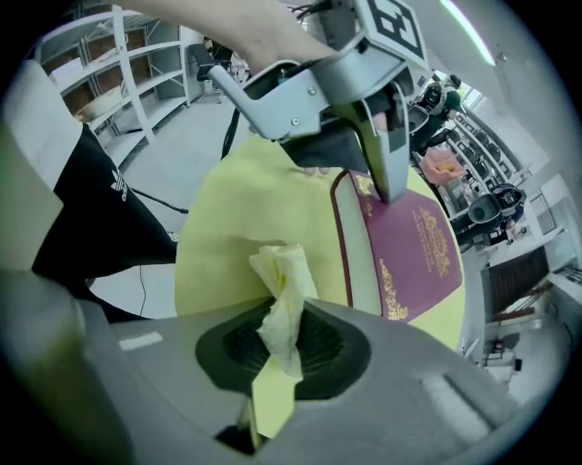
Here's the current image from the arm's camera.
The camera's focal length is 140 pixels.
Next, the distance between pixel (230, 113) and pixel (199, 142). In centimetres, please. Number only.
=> 72.3
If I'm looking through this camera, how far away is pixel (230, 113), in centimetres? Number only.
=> 147.5
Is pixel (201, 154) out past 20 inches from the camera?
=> yep
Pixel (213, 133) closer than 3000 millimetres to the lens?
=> yep
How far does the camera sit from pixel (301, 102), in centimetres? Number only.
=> 7.5
